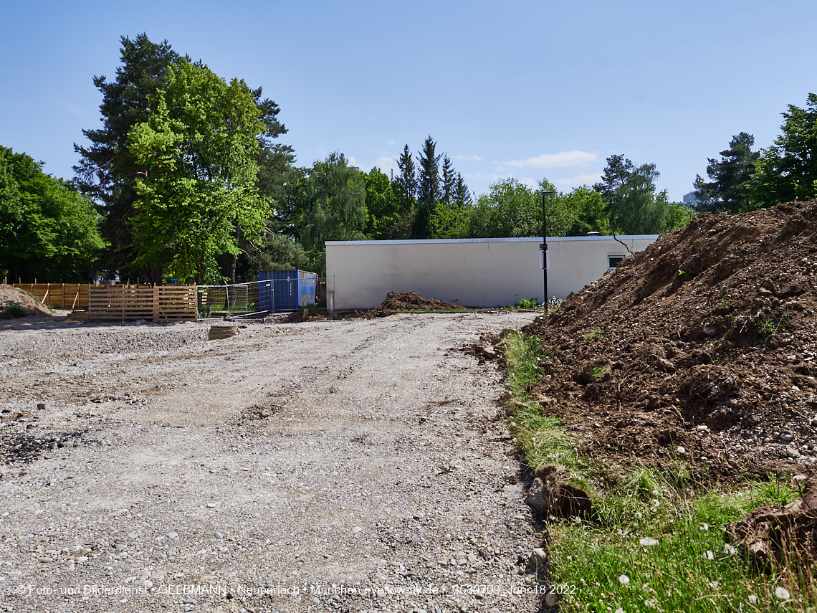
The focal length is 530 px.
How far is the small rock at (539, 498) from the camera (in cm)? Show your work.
Edges: (536, 477), (540, 515)
Real span: about 24.1 cm
Apparent span = sqrt((540 - 536)^2 + (515 - 477)^2) = 38 px
Distance from the camera = focal length * real span / apparent span = 530 * 24.1 / 38 = 336.1 cm
